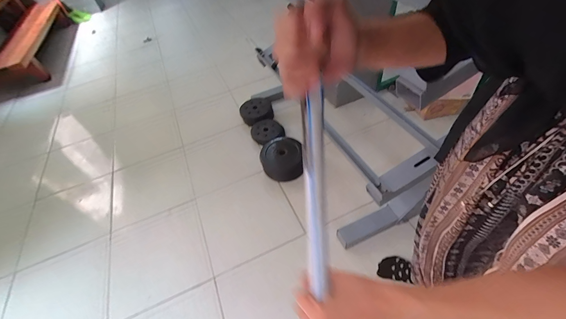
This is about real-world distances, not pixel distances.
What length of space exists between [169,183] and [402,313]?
1270mm

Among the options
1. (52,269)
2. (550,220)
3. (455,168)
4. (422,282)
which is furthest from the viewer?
(52,269)

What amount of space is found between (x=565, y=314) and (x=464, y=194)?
0.341 m

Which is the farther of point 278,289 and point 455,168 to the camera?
point 278,289

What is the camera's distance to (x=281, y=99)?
1550mm

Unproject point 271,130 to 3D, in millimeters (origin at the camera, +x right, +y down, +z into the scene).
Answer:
(-60, -153, 1332)

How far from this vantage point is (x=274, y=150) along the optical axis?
1.218m

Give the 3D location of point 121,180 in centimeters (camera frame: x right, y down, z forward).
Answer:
(-85.4, 11.2, 133.2)

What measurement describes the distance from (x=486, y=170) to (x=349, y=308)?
0.354 m

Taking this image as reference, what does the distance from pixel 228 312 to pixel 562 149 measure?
95.6 centimetres

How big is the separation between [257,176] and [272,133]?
9.35 inches

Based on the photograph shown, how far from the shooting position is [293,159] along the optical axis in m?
1.168

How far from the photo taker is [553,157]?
34.1cm

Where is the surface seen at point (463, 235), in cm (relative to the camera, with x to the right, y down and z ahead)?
(43.4, 18.3, 60.5)

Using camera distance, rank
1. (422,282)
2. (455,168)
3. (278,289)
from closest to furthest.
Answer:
(455,168) < (422,282) < (278,289)

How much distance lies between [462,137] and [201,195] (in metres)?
1.052

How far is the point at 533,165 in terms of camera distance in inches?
14.47

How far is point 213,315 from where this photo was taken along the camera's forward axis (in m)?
0.874

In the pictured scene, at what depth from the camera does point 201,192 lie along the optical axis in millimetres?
1234

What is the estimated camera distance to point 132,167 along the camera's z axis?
1375mm

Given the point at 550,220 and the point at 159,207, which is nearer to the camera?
the point at 550,220

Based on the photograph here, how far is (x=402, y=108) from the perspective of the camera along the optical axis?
1.410 meters

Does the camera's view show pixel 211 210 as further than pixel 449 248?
Yes
